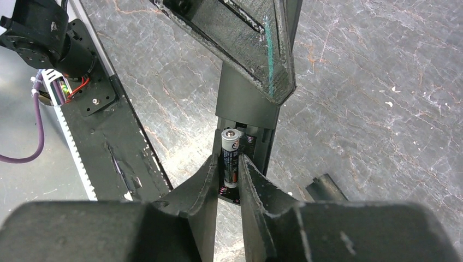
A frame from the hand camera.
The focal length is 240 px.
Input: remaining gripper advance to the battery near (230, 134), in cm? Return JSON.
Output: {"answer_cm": 0.5}
